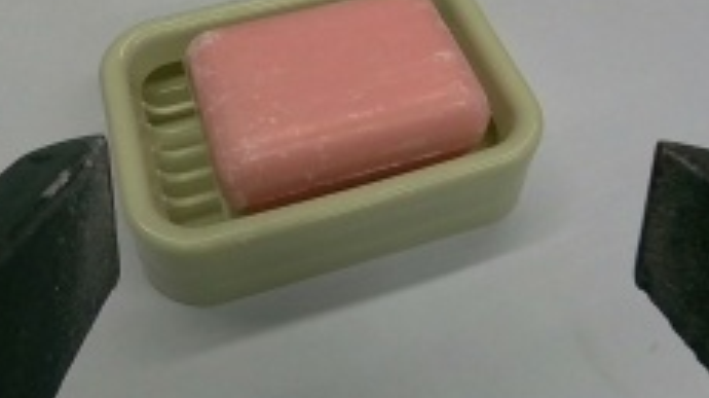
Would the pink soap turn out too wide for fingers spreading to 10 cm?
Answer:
nope
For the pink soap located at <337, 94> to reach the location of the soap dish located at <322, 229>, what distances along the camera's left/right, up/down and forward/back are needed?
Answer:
left: 0.4 cm / down: 3.6 cm / back: 0.2 cm
